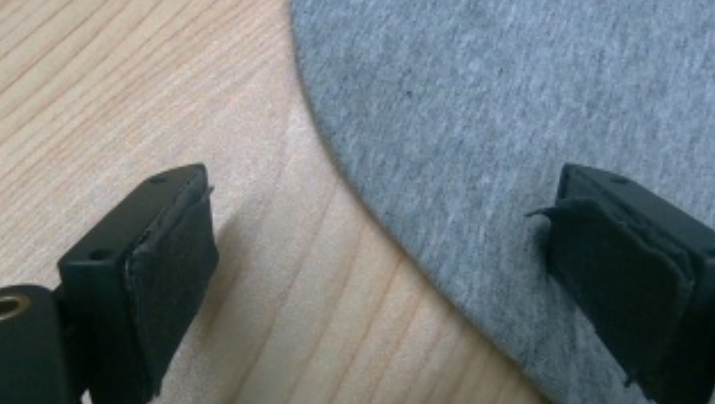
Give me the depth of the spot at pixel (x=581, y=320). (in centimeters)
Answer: 9.2cm.
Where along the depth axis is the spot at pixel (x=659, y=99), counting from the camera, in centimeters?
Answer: 12.5cm.
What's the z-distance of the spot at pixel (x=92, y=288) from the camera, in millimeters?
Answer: 61mm.
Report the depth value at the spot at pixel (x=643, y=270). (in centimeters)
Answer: 7.1cm.
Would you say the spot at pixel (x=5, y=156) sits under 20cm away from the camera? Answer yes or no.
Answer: Yes.
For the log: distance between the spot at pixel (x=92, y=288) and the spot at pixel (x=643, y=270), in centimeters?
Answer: 7.5cm.
